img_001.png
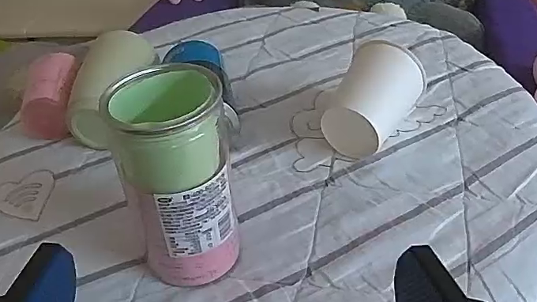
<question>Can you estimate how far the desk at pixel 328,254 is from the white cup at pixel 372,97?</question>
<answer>13.0 centimetres</answer>
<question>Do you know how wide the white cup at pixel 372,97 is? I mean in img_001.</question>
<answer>6.0 centimetres</answer>
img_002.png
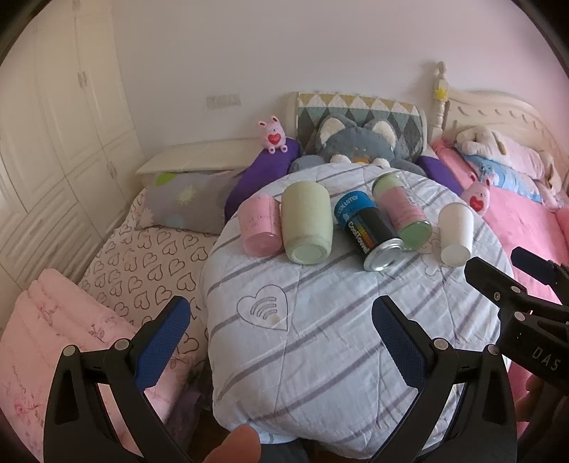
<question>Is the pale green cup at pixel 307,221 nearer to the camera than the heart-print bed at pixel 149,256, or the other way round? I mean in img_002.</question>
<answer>the pale green cup</answer>
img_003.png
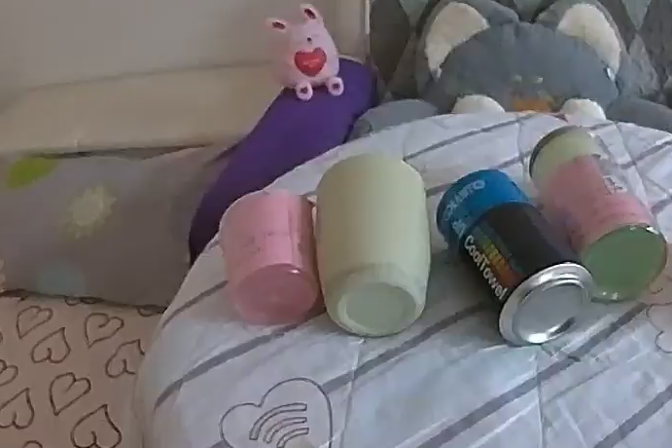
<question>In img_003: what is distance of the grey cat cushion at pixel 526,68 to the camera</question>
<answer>96.1 centimetres</answer>
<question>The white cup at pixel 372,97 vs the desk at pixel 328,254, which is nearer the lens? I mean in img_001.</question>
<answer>the desk</answer>
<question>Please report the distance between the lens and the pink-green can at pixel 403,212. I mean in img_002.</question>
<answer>28.3 centimetres</answer>
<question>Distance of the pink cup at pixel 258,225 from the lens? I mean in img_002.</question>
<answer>29.2 centimetres</answer>
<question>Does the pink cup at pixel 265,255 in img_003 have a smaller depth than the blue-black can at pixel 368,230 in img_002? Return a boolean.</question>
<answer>false</answer>
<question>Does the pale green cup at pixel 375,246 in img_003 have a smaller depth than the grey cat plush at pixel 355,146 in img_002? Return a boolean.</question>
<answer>true</answer>
